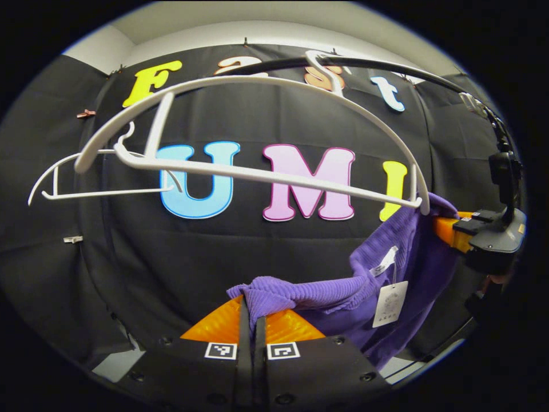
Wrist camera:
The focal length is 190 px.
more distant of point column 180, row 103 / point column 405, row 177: point column 405, row 177
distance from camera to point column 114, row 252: 520 mm
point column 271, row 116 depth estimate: 586 mm
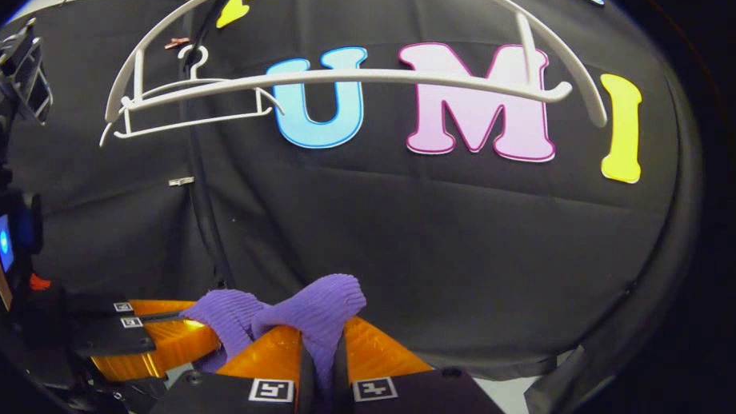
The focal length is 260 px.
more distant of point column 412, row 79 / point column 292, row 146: point column 292, row 146
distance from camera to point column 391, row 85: 498 mm
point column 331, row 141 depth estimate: 598 mm
